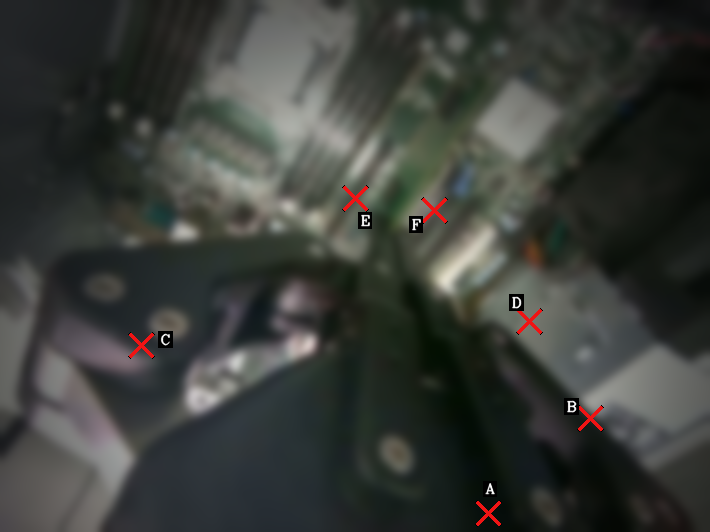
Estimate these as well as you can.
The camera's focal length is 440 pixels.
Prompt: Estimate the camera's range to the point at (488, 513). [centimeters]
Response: 6.7

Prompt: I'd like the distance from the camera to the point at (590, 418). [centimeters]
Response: 10.1

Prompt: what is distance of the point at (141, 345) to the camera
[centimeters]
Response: 6.6

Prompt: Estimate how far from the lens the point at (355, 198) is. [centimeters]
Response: 33.3

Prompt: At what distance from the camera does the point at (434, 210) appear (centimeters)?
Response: 33.4

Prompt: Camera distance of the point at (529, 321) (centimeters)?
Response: 31.4

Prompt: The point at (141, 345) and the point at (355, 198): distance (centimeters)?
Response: 27.6

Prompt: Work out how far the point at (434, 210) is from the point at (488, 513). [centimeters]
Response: 28.1

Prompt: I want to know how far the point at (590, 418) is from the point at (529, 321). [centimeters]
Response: 22.4

